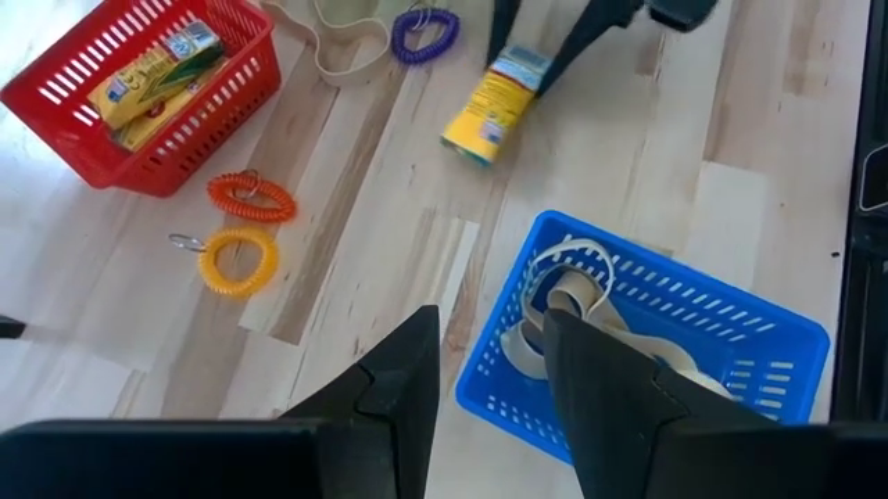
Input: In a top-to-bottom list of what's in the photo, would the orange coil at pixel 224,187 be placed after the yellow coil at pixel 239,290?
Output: no
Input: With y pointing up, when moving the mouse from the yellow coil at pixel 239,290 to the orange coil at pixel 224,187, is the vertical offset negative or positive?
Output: positive
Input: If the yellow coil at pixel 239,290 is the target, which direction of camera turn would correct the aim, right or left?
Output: left
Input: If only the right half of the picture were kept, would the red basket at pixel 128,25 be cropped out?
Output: yes
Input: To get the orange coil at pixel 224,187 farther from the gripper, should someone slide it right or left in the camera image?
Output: left
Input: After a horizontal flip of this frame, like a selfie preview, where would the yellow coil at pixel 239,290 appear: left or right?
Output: right
